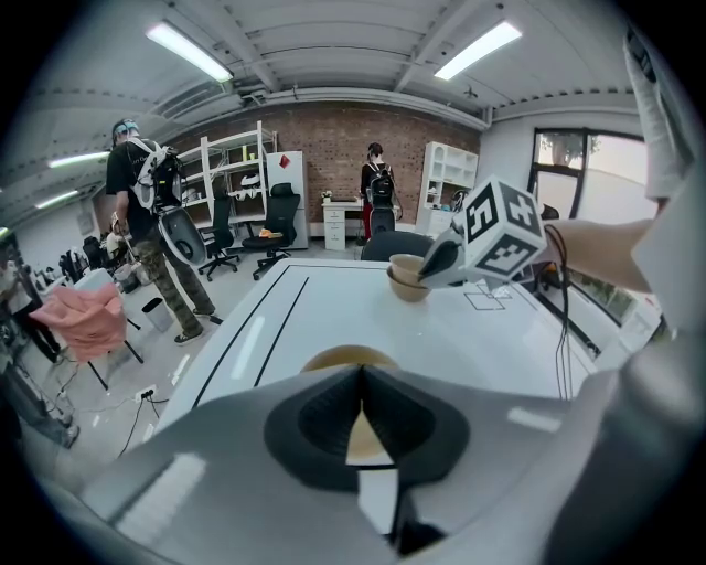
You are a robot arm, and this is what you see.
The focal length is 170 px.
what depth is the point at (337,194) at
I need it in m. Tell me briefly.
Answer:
Seen from the camera, the point at (337,194) lies at a depth of 2.810 m.
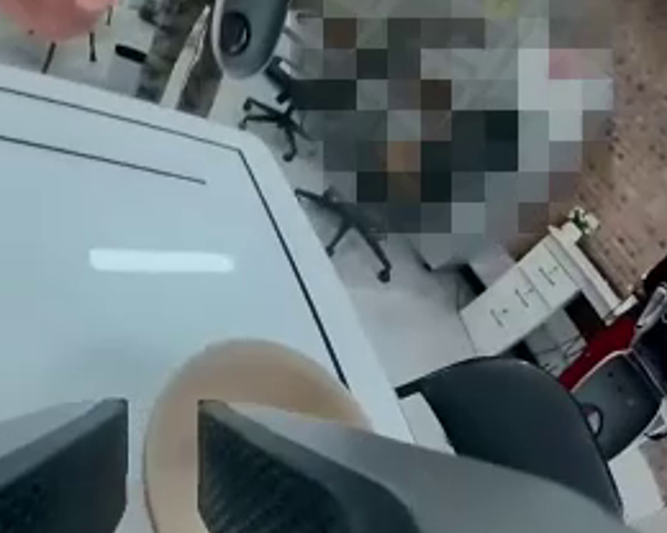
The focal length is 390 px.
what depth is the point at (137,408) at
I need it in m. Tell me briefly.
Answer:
Seen from the camera, the point at (137,408) lies at a depth of 0.180 m.
